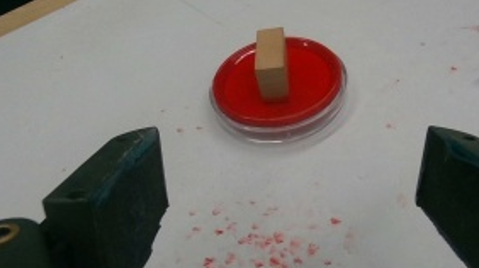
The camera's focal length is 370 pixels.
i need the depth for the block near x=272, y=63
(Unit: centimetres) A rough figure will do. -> 19
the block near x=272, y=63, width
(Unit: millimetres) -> 16
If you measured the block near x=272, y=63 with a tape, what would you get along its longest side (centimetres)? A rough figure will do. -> 4
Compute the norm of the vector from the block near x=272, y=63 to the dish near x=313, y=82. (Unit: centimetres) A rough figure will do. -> 3
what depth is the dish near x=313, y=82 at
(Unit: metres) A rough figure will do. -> 0.21
